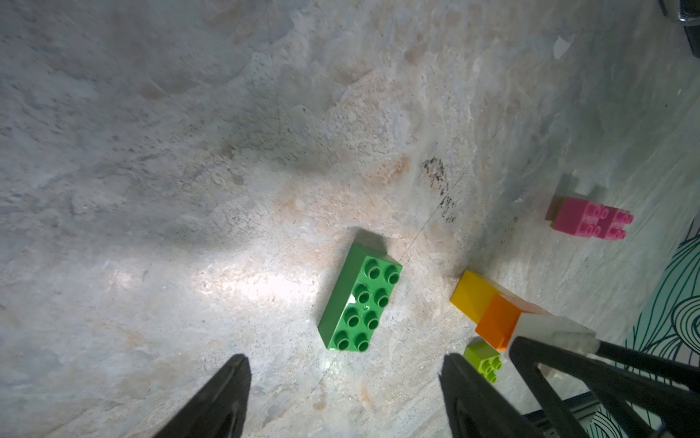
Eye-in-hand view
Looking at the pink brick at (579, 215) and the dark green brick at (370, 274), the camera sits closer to the dark green brick.
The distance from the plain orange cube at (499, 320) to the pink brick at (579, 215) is 14 cm.
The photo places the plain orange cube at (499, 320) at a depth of 18 cm.
